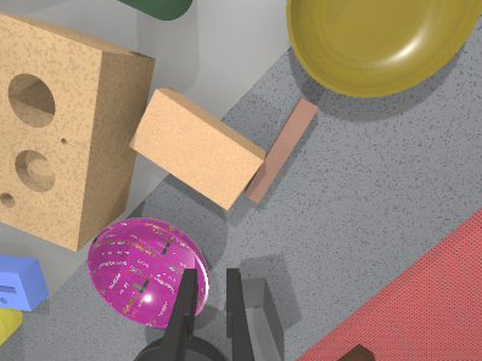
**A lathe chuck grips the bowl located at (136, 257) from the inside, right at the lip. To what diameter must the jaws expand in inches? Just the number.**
5

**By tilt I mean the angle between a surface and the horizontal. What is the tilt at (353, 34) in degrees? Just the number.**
0

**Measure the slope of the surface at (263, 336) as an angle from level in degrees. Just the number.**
0

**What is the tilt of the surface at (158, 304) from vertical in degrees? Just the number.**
36

